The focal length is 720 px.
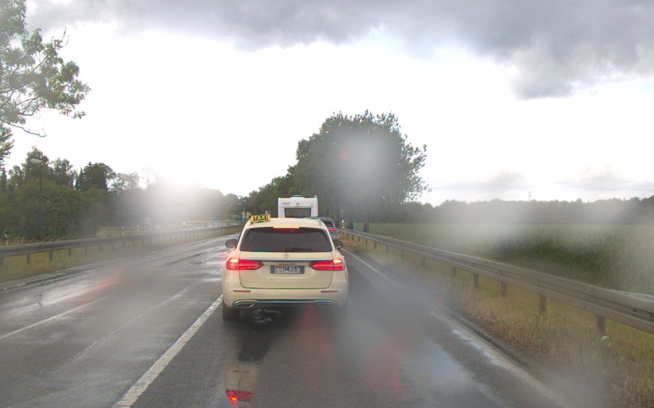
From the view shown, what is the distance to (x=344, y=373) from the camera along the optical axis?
908 centimetres

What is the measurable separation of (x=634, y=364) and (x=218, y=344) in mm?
4580

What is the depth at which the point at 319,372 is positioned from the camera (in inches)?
371

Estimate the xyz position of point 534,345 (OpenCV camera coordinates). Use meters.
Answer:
(2.40, 1.56, 8.33)

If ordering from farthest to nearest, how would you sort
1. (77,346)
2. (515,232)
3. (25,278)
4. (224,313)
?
1. (515,232)
2. (25,278)
3. (224,313)
4. (77,346)

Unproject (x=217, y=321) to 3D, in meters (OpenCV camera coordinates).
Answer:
(-1.59, 1.63, 10.46)

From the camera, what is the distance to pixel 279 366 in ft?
30.8

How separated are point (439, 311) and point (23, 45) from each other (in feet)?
69.9

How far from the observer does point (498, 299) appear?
11.7m

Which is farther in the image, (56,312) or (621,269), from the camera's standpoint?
(621,269)

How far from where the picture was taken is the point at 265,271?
9.60 m

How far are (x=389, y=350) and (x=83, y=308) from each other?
6.26 m

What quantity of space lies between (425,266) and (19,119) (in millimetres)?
16042

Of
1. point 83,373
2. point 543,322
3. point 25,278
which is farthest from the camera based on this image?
point 25,278

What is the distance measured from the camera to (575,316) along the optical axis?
10184 mm

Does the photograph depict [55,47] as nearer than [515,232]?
Yes

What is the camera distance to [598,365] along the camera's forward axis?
273 inches

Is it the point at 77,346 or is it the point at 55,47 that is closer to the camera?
the point at 77,346

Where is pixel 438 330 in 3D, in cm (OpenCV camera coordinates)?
(152, 164, 975)

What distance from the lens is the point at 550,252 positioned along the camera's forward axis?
31.6 m

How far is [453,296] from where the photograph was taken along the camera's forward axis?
13321 mm

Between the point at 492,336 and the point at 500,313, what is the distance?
147 cm

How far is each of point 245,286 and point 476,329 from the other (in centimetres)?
326
